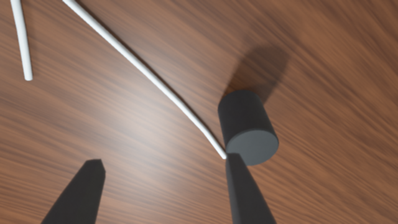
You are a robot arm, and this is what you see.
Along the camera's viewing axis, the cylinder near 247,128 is 0.160m out.
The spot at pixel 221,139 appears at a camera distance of 0.224m.
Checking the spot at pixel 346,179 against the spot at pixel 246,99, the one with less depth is the spot at pixel 246,99.
